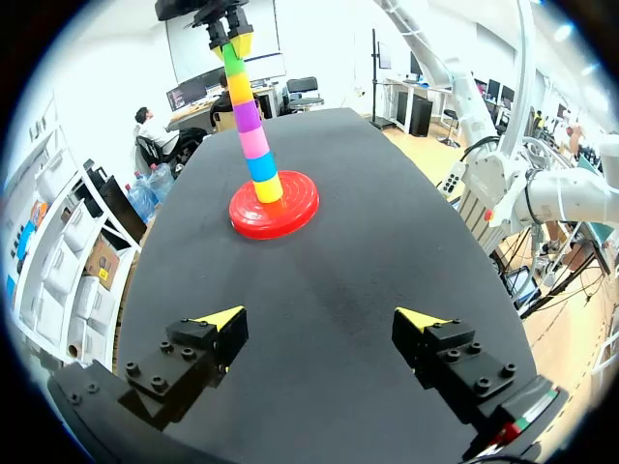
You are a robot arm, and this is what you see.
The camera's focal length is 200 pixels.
Camera distance of the surface at (373, 355), in mm?
198
farther from camera: the surface at (446, 244) or the surface at (256, 77)?
surface at (256, 77)
Estimate the distance from the camera to the surface at (376, 348). Answer in mm.
202
For this image, determine the depth of the surface at (380, 379). Answer in mm.
177
camera to the surface at (243, 75) distance pls
Answer in mm.
199
please estimate depth for the surface at (450, 295)
Answer in mm.
230
